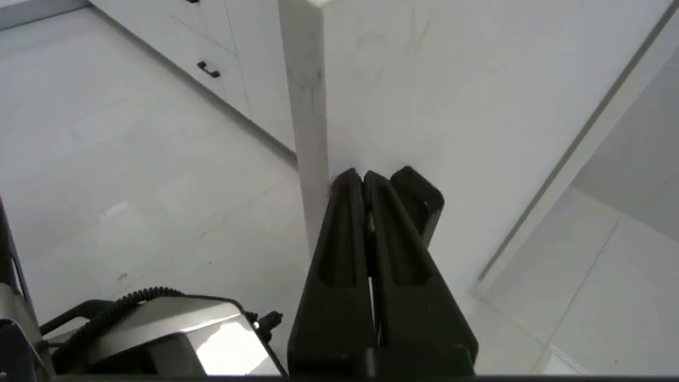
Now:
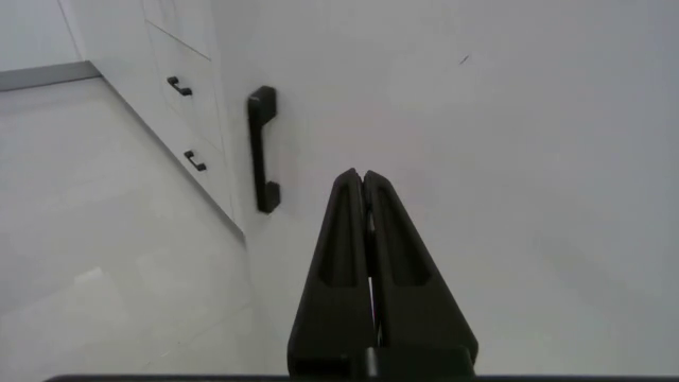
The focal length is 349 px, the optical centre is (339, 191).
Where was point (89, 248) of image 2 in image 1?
[131, 158]
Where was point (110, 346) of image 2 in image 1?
[172, 223]
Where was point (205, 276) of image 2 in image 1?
[234, 168]
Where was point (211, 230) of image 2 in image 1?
[231, 133]
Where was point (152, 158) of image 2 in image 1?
[162, 79]
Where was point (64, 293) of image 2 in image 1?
[122, 192]
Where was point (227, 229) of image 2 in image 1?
[245, 131]
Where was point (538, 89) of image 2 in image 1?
out of view
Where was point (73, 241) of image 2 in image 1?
[115, 154]
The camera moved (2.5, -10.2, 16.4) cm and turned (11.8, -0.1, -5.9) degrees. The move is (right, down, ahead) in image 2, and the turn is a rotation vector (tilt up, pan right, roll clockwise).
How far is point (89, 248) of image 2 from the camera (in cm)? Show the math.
In image 1: (131, 158)
Lens distortion: small
Corrected for the turn = (131, 158) rotated by (-11.8, 0.1, 5.9) degrees = (134, 209)
Disparity in x = 134 − 89 = 45 px
Pixels from centre = 134 − 339 = -205 px
Depth = (focal length × move right − pixels from centre × move ahead) / disparity = (349 × 2.5 − (-205) × 16.4) / 45 = (872.5 − (-3362)) / 45 = 4234.5 / 45 = 94.1 cm
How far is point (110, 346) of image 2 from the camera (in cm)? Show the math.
In image 1: (172, 223)
Lens distortion: small
Corrected for the turn = (172, 223) rotated by (-11.8, 0.1, 5.9) degrees = (160, 279)
Disparity in y = 279 − 346 = -67 px
Pixels from centre = 279 − 191 = 88 px
Depth = (focal length × move down − pixels from centre × move ahead) / disparity = (349 × (-10.2) − 88 × 16.4) / (-67) = (-3559.8 − 1443.2) / (-67) = -5003 / (-67) = 74.7 cm
